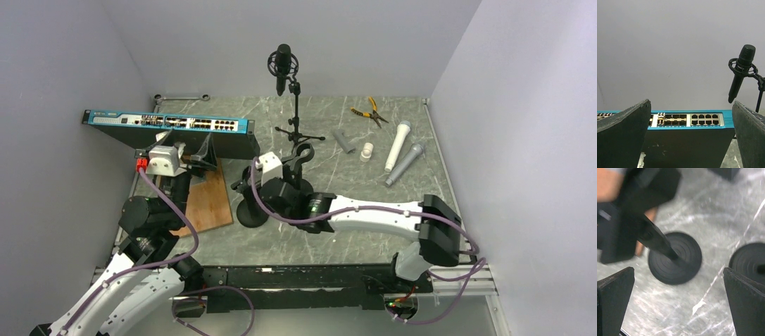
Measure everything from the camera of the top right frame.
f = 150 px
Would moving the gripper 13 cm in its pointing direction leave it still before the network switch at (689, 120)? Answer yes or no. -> no
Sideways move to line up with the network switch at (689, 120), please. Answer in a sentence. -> In the left-right direction, the network switch at (689, 120) is displaced from the claw by 0.01 m left.
